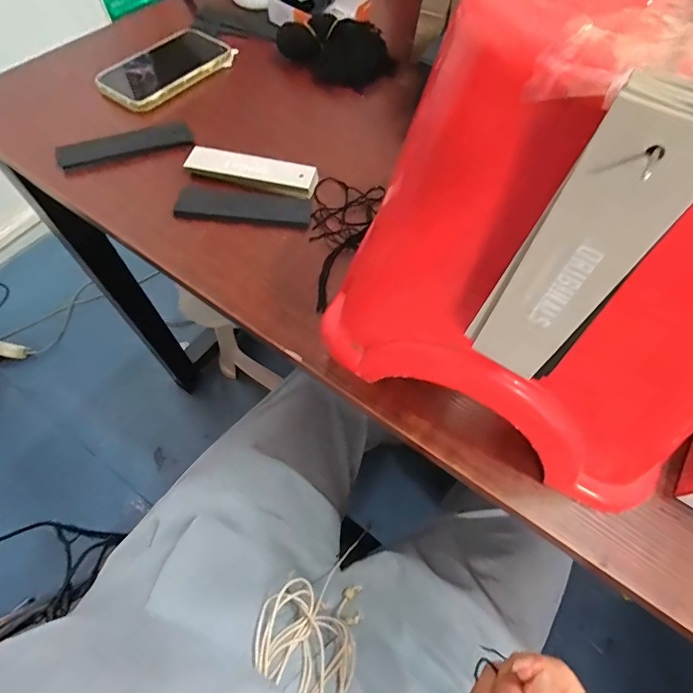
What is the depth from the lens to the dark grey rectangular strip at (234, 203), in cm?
39.6
